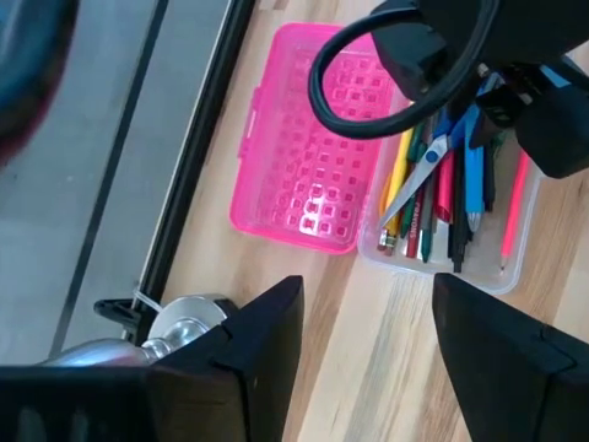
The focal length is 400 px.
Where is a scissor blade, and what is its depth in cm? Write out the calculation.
Position in the image: (427, 163)
Endpoints: (379, 228), (446, 139)
Size in pixels = √((446 - 379)² + (228 - 139)²) = 111 px
Actual size ≈ 9.6 cm
Depth = focal length × actual size / size in pixels = 400 × 9.6 / 111 = 34.6 cm
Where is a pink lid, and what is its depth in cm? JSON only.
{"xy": [308, 167], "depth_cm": 41.4}
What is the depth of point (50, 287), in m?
1.893
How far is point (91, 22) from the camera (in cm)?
203.5
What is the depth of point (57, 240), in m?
1.924
